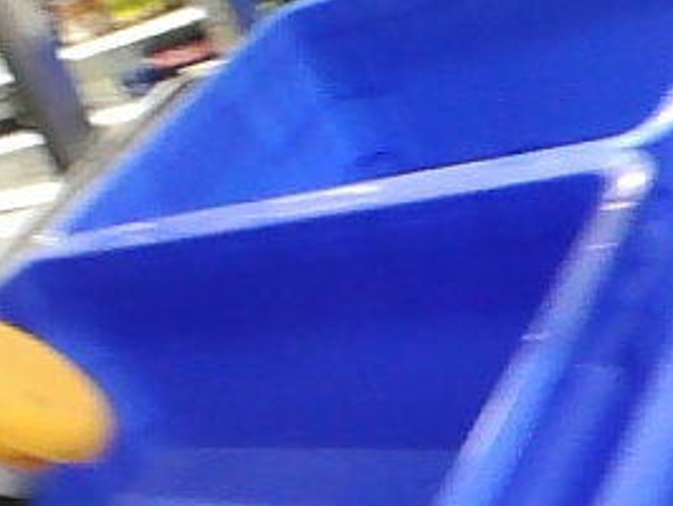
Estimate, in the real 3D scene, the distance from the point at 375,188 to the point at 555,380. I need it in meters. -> about 0.200 m
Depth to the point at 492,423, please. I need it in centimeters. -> about 40.0 cm
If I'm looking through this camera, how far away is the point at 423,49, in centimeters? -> about 92.4 cm
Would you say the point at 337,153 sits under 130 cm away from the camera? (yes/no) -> yes
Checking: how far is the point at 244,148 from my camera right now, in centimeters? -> about 92.0 cm
